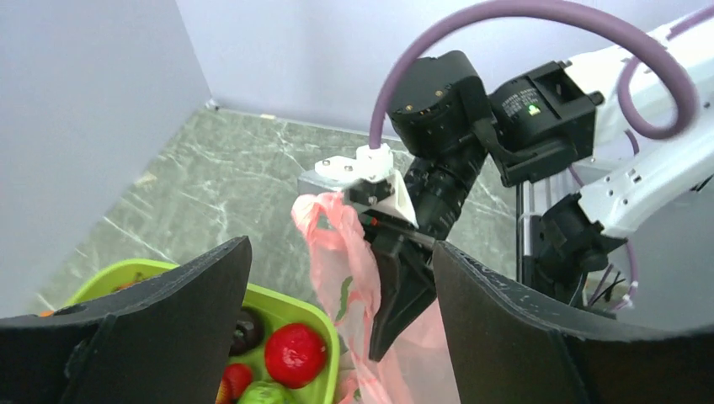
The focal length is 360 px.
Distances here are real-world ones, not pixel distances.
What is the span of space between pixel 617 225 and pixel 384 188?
334 mm

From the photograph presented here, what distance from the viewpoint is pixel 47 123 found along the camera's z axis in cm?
52.0

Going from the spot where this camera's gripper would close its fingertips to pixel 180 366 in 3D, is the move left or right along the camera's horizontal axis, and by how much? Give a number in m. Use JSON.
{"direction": "left", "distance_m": 0.038}

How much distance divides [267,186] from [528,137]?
506mm

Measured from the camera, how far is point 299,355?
0.42 meters

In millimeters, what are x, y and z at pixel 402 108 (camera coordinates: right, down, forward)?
(32, -66, 251)

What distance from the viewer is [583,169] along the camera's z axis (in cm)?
69.0

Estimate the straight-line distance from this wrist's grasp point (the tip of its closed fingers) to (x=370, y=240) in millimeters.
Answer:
118

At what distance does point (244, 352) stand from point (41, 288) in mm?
363

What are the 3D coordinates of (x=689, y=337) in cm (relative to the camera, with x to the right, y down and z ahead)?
(3.6, 1.4, 3.9)

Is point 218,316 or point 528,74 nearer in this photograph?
point 218,316

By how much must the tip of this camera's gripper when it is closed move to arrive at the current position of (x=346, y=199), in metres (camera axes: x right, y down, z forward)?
(0.000, -0.021, 0.064)

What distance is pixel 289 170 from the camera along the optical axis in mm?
706

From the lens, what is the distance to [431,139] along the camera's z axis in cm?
26.7

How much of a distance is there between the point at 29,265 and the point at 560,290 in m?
0.78

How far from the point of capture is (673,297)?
528mm

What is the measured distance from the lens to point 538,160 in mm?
270

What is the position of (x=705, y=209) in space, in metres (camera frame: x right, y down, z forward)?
(0.610, 0.010, 0.628)

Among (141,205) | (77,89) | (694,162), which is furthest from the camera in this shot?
(141,205)

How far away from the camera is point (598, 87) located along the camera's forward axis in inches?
10.38

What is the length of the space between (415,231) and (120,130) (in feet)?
2.04

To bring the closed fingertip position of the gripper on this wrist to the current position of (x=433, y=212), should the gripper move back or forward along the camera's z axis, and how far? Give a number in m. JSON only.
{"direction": "forward", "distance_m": 0.135}

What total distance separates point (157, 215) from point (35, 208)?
0.537 feet

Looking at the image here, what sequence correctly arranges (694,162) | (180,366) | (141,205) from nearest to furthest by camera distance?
1. (180,366)
2. (694,162)
3. (141,205)

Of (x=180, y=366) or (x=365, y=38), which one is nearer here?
(x=180, y=366)

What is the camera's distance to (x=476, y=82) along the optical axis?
0.25m

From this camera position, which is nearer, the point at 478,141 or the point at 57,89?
the point at 478,141
